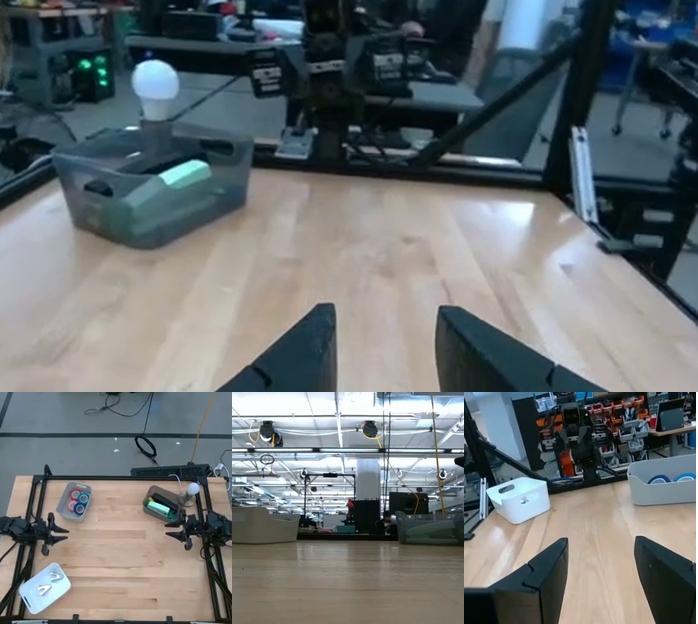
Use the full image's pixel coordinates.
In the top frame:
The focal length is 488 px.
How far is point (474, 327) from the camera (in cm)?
9.2
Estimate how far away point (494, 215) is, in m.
0.657
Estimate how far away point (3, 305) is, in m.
0.387
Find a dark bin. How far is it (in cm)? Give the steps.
Pixel: (154, 206)
Edges: (65, 195), (249, 177)
Size in the image = √((249 - 65)² + (195 - 177)²) = 185 px
True size ≈ 20.2 cm
Depth = focal length × true size / size in the image = 488 × 20.2 / 185 = 53.3 cm
